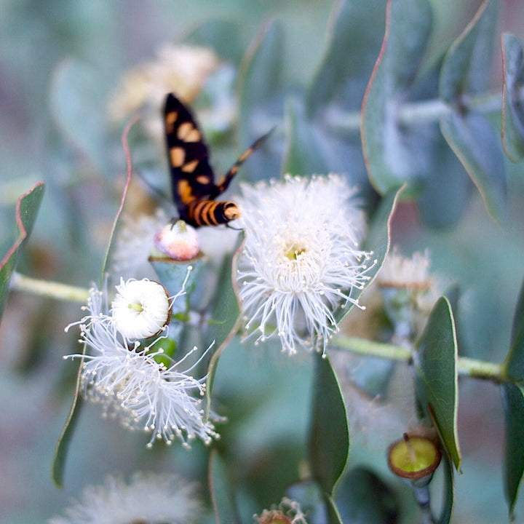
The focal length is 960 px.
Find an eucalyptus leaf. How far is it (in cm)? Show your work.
Location: (223, 316)
Edges: (207, 413), (242, 231)
Size in the image = √((242 − 207)² + (413 − 231)²) = 185 px
True size ≈ 2.6 cm
Depth = focal length × true size ÷ size in the image = 960 × 2.6 ÷ 185 = 13.5 cm
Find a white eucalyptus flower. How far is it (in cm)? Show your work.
Location: (300, 257)
Edges: (291, 352), (307, 179)
Size in the image = √((307 − 291)² + (352 − 179)²) = 174 px
True size ≈ 2.6 cm
Depth = focal length × true size ÷ size in the image = 960 × 2.6 ÷ 174 = 14.3 cm
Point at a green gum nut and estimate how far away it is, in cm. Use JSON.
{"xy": [414, 458], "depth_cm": 13.8}
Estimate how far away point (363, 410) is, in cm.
15.6
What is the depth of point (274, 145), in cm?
18.2
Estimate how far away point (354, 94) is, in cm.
17.5
